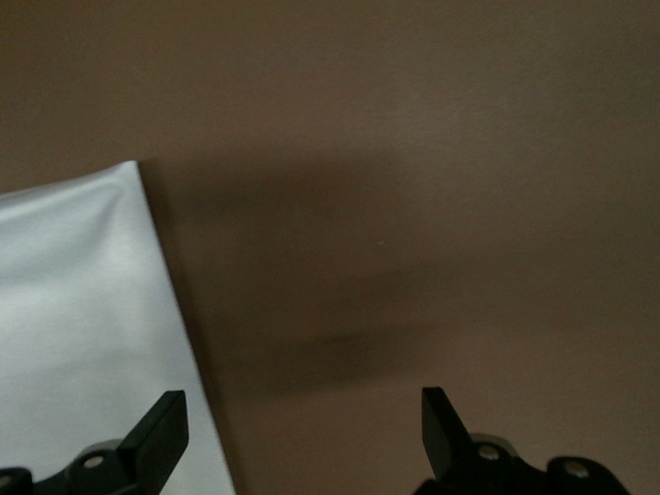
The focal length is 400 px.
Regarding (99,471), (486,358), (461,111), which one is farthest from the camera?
(486,358)

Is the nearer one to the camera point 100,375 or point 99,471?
point 99,471

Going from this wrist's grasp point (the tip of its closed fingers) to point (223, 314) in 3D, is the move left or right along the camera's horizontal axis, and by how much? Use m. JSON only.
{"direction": "left", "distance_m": 0.045}

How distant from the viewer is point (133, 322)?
199 mm

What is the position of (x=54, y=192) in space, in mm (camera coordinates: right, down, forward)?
(-133, -27, 189)

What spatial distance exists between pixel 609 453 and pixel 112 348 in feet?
0.872

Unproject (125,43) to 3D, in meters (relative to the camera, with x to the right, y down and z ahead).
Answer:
(-0.093, -0.092, 0.178)

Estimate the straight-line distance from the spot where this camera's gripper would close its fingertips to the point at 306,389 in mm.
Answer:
47

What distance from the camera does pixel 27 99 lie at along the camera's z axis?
183 mm

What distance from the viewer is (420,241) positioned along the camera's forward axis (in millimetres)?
193

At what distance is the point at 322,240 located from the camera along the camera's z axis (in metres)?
0.194

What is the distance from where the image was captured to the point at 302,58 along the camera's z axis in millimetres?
179

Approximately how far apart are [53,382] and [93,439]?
0.038 meters

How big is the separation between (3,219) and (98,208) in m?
0.047

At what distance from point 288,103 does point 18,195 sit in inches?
5.41

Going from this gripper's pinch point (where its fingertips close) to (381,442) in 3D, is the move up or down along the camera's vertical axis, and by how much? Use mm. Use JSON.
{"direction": "down", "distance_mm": 44}

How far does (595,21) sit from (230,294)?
0.684 ft

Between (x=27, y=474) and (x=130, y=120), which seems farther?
(x=130, y=120)

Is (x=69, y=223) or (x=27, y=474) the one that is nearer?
(x=27, y=474)

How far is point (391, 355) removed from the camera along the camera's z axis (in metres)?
0.204

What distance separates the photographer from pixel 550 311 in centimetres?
19.8

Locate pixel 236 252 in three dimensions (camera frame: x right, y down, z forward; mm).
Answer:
(-47, 1, 195)

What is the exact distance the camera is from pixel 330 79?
0.592ft

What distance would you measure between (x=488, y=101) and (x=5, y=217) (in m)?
0.234

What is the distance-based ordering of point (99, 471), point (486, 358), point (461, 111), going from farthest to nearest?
1. point (486, 358)
2. point (461, 111)
3. point (99, 471)

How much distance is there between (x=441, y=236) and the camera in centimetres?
19.3

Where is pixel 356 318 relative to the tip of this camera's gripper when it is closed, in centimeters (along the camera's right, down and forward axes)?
(2.3, -2.5, 3.8)
